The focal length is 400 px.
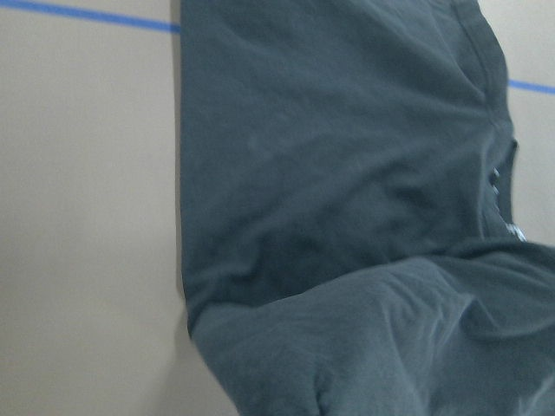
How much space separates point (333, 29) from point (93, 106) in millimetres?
246

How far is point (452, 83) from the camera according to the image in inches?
16.74

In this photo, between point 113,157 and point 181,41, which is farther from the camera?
point 181,41

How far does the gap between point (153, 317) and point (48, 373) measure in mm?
83

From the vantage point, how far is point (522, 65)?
49.1cm

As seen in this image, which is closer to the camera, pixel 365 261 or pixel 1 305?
pixel 1 305

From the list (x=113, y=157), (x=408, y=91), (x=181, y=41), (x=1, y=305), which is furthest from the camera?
(x=408, y=91)

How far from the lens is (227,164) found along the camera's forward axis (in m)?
0.358

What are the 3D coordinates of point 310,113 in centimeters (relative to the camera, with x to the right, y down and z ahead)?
(3.1, -9.3, 38.8)

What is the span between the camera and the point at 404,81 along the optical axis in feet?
1.375

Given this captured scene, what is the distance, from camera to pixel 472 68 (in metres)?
0.437

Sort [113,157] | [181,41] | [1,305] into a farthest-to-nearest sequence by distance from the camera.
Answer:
1. [181,41]
2. [113,157]
3. [1,305]

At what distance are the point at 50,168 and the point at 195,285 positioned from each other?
5.92 inches

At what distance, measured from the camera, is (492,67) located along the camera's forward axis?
0.443m

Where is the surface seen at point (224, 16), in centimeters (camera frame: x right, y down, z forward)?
(-5.0, -18.1, 37.7)

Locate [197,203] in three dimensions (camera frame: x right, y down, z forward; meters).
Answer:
(-0.069, -0.006, 0.347)

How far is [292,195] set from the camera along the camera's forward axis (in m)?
0.373

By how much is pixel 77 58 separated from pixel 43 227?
0.491 feet

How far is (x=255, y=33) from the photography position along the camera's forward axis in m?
0.383

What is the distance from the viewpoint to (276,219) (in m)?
0.364

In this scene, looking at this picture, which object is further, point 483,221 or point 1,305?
point 483,221

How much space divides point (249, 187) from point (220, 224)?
0.140ft

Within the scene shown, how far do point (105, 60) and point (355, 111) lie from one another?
23.7cm
